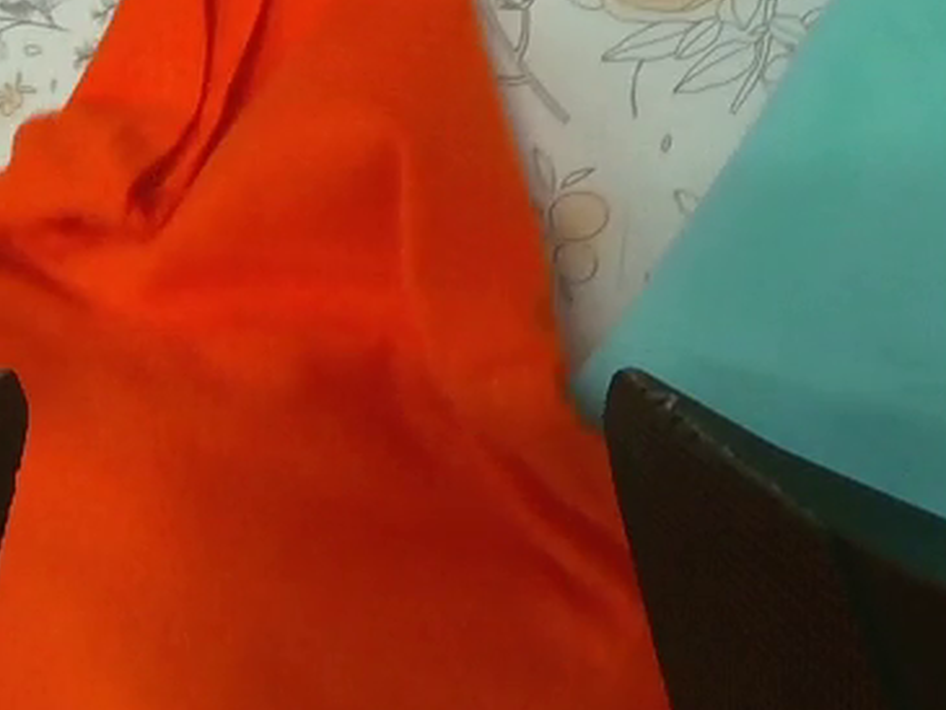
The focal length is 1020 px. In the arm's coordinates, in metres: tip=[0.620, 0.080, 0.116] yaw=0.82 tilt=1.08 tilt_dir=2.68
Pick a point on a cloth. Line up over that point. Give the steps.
Cloth: at (312, 623)
Spot straight below the gripper: (470, 394)
Error right in the picture: about -0.038 m
Error up in the picture: about -0.049 m
Picture right, in the arm's axes = (cos(yaw), sin(yaw)) = (cos(0.82), sin(0.82)) = (0.682, 0.731)
Picture up, in the arm's axes = (-sin(yaw), cos(yaw)) = (-0.731, 0.682)
Move = error right * picture right + error up * picture up = -0.038 * (0.682, 0.731) + (-0.049) * (-0.731, 0.682) = (0.010, -0.061) m
Target = tip + move = (0.620, 0.080) + (0.010, -0.061) = (0.630, 0.019) m
Distance to move = sqrt(0.010^2 + (-0.061)^2) = 0.062 m
Lined up before the move (within 0.02 m)? 0.062 >= 0.02, so no
